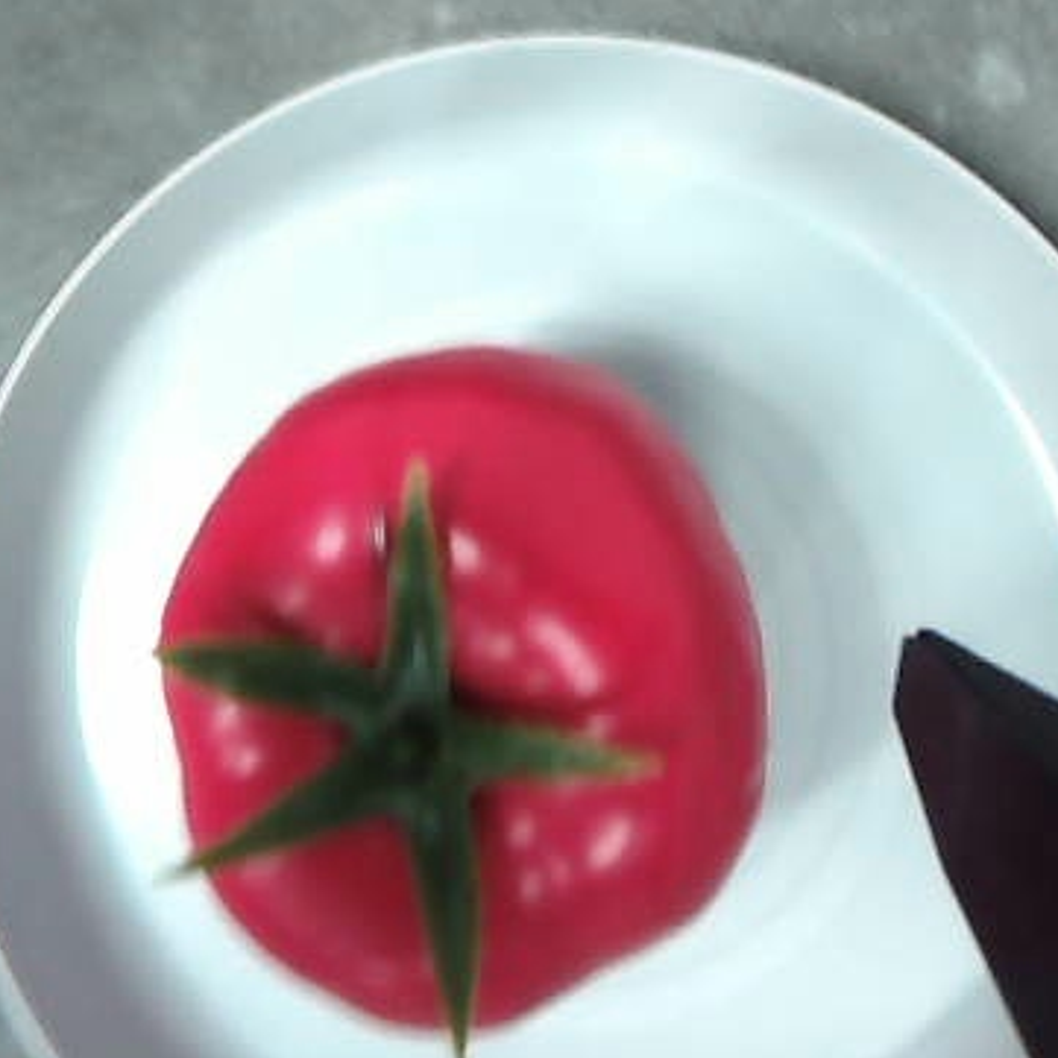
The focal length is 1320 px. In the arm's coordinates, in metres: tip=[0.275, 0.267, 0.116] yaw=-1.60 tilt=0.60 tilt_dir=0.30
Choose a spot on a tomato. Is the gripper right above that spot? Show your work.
Tomato: at (467, 687)
Spot straight below the gripper: (452, 670)
Offset right in the image ~ 0.001 m
Offset up in the image ~ -0.002 m
Image right, in the arm's axes = (cos(yaw), sin(yaw)) = (cos(-1.60), sin(-1.60)) = (-0.029, -1.000)
Image up, in the arm's axes = (-sin(yaw), cos(yaw)) = (1.000, -0.029)
Move = offset right * image right + offset up * image up = 0.001 * (-0.029, -1.000) + (-0.002) * (1.000, -0.029) = (-0.002, -0.001) m
Goal = tip + move = (0.275, 0.267) + (-0.002, -0.001) = (0.273, 0.266) m
Distance to move = sqrt((-0.002)**2 + (-0.001)**2) = 0.002 m
Lined up (within 0.02 m)? 0.002 < 0.02, so yes
